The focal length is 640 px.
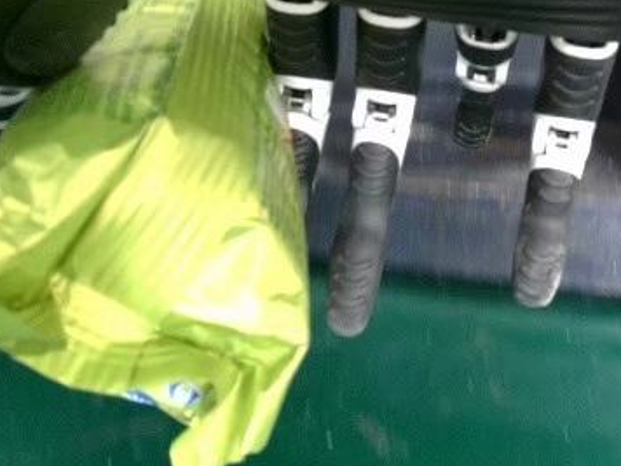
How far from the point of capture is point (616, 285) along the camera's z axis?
0.708 feet

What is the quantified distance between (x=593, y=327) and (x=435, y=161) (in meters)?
0.089

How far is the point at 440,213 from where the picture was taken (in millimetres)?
241

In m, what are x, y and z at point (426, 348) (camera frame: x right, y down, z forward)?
(0.038, 0.039, 0.209)

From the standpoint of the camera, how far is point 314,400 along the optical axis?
18.4 cm

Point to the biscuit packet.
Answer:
[154,224]

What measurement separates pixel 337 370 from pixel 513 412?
0.183 ft

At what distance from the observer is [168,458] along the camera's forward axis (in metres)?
0.160

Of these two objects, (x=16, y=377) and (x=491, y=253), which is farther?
(x=491, y=253)

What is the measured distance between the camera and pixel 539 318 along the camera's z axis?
22.3cm

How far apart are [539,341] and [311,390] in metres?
0.080

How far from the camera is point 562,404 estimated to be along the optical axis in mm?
171

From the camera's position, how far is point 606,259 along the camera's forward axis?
0.706 ft

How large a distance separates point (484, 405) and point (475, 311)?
0.206 ft

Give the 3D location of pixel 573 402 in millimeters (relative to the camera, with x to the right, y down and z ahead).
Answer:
(73, 51, 171)

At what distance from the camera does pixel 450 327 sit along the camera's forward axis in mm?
223
